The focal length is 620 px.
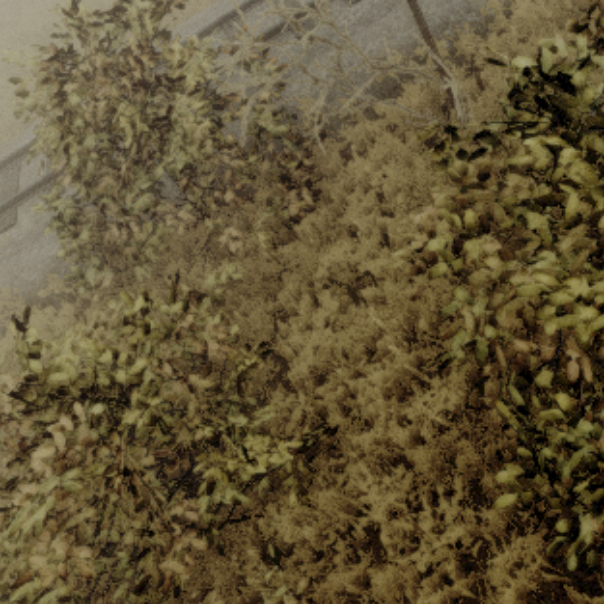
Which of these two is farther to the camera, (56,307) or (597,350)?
(56,307)

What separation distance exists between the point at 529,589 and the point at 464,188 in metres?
3.12

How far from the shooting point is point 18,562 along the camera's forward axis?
16.2ft

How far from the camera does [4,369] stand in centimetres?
927

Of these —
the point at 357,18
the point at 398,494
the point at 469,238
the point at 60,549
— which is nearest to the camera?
the point at 469,238

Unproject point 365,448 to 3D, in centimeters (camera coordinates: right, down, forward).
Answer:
(61, 128, 608)

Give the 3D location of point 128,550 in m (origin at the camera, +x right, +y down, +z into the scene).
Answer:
(-1.74, 2.41, 7.02)

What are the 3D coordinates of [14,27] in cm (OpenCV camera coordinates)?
(-858, -825, 1763)

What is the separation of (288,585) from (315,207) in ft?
13.2

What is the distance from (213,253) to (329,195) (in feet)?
5.73

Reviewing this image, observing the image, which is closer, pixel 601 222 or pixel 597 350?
pixel 601 222

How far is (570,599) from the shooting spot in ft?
16.6

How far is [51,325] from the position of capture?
924cm

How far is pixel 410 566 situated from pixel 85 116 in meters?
5.21

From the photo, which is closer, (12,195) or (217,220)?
(217,220)

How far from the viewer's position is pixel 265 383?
7384 millimetres

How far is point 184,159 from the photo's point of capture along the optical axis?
6687 millimetres

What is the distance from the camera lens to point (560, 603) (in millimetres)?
5081

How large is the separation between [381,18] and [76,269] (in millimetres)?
5934

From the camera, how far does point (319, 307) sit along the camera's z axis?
703 cm

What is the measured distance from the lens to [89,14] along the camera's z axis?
7049 millimetres

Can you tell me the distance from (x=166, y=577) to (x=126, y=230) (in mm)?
4486

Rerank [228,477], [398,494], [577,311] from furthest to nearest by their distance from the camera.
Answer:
[398,494], [228,477], [577,311]
